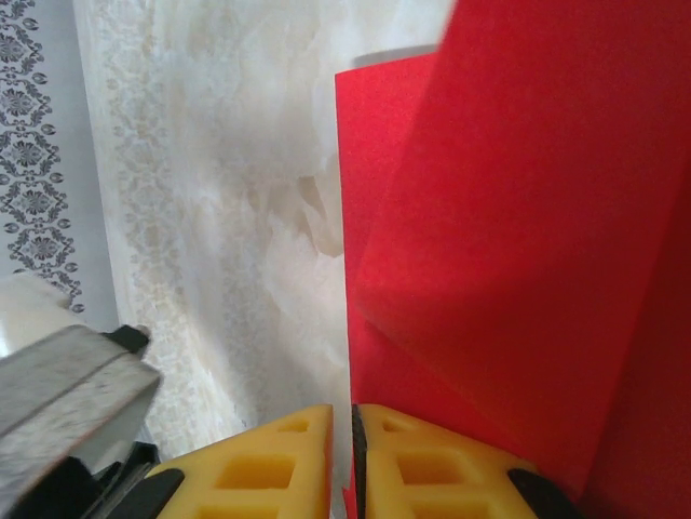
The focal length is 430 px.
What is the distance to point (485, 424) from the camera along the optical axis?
0.07m

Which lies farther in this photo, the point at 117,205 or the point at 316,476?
the point at 117,205

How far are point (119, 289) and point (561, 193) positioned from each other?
1.768 ft

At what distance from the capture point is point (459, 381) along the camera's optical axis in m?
0.07

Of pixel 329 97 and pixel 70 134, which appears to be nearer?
pixel 329 97

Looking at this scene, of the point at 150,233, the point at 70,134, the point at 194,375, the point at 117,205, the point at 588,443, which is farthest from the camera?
the point at 70,134

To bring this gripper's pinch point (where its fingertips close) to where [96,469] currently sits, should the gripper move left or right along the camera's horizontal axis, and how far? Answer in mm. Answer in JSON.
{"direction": "left", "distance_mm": 63}

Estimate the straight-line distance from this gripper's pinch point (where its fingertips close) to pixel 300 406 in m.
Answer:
0.05

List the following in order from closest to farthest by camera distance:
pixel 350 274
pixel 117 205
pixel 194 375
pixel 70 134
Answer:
pixel 350 274, pixel 194 375, pixel 117 205, pixel 70 134

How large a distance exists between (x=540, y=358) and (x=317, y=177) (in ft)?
0.23

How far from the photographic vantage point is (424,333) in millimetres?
77

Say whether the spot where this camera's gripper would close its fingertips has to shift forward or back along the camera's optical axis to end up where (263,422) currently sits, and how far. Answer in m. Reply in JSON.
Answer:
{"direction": "forward", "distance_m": 0.073}

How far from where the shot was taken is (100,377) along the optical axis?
0.09 metres

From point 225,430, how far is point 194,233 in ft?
0.33

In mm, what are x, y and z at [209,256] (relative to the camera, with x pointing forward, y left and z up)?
(191, 61, 3)

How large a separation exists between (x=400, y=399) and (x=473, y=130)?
5.3cm

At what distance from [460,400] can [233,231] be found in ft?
0.38

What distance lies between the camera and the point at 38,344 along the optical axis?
86 millimetres

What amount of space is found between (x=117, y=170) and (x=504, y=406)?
40.1 cm

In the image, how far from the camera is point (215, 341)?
0.670 feet

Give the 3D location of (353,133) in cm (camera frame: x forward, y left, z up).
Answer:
(8.4, -0.2, 2.6)

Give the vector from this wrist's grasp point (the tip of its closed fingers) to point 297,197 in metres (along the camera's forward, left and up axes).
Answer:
(0.025, 0.014, 0.054)

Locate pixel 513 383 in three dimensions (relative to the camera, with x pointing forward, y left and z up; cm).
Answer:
(6.5, -2.6, -1.8)

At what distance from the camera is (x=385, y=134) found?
0.254 feet

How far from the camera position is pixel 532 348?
6.1 centimetres

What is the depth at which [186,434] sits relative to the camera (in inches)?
11.80

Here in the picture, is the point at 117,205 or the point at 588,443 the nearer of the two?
the point at 588,443
